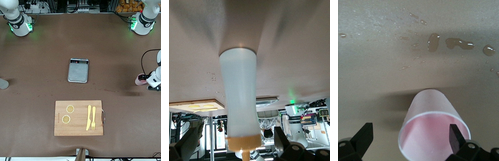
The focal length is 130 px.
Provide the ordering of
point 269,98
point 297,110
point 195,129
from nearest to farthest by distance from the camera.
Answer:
point 195,129 < point 269,98 < point 297,110

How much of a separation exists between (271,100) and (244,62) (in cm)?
56.9

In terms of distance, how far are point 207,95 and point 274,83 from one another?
0.941 feet

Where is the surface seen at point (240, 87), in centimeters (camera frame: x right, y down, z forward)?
(-1.4, 1.0, 20.4)

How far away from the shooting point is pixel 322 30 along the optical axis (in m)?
0.20

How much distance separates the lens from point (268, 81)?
17.01 inches

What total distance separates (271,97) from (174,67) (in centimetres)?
59.2

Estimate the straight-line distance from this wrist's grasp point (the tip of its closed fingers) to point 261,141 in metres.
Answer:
0.06

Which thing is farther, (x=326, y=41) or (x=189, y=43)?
(x=326, y=41)

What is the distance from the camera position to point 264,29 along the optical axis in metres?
0.18

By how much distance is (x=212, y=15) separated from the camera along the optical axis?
146 millimetres

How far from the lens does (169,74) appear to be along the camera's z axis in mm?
291

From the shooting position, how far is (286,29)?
18.4 centimetres

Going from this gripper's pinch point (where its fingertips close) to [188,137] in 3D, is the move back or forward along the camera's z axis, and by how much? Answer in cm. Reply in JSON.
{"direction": "back", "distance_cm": 4.0}

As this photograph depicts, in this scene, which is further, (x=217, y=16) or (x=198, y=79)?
(x=198, y=79)

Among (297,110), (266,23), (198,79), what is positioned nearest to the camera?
(266,23)

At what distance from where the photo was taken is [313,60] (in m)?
0.30

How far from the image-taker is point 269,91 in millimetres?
597

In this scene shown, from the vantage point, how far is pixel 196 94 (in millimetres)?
503

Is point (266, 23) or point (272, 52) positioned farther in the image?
point (272, 52)

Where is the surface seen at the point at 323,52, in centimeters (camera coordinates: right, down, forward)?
(14.9, -5.7, 26.7)

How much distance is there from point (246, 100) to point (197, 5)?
0.14 m

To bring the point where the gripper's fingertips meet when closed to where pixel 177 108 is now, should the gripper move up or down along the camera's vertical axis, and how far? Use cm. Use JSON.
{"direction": "down", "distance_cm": 9.5}

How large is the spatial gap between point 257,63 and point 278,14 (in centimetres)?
13.8

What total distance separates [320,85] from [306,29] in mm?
481

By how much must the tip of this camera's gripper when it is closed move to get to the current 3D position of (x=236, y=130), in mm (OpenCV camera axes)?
(-2, 12, 25)

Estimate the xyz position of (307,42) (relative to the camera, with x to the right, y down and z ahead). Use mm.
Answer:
(98, -65, 224)
